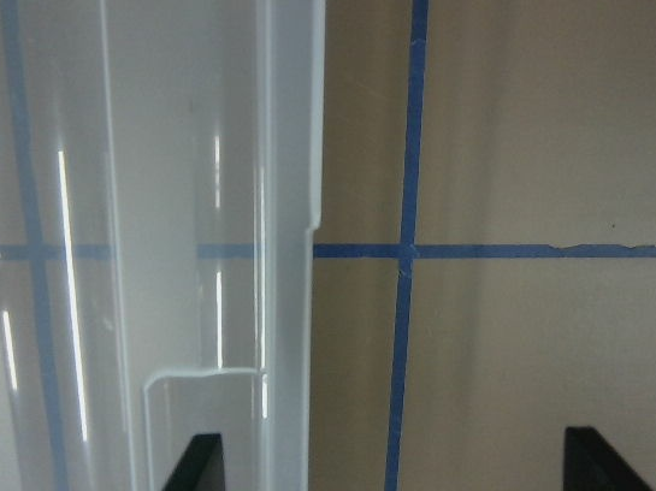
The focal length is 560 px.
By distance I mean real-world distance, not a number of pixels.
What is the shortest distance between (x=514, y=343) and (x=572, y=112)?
168 millimetres

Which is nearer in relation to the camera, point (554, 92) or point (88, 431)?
point (554, 92)

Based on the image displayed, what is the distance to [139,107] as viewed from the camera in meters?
0.340

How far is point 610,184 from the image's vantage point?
1.253 ft

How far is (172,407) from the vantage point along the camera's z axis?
0.395 metres

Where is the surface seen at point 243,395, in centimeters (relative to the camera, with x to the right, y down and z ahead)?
(-5.9, 10.6, 39.8)

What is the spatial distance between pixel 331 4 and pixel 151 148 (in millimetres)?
140

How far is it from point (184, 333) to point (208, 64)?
0.576 ft

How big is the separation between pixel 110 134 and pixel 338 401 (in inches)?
9.31

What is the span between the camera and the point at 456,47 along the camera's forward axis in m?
0.348

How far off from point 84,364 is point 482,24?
13.35 inches

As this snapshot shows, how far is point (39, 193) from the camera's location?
0.348 meters

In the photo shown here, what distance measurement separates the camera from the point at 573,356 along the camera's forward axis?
16.36 inches

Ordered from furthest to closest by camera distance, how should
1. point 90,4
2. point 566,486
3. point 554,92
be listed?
point 554,92 > point 90,4 > point 566,486

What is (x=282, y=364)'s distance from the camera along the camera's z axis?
0.636ft

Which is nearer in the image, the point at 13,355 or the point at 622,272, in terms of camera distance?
the point at 13,355

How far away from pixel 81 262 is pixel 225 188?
4.07 inches

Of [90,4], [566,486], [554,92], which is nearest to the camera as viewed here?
[566,486]

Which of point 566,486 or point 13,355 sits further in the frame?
point 13,355

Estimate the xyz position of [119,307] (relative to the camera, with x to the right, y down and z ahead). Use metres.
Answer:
(-0.136, 0.041, 0.372)

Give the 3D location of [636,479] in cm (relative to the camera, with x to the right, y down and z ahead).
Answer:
(6.5, 4.9, 11.5)

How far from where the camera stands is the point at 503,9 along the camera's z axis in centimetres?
34.4

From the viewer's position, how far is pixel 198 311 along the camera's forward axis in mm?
378
